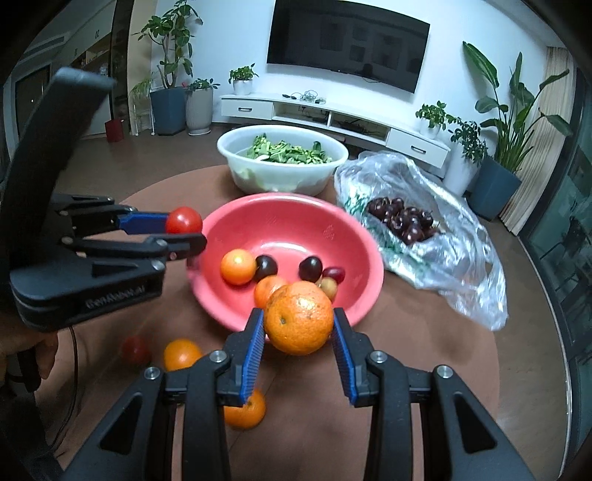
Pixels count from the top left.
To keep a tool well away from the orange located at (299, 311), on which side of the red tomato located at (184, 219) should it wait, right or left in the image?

Left

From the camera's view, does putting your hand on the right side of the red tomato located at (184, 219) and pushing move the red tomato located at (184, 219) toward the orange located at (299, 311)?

No

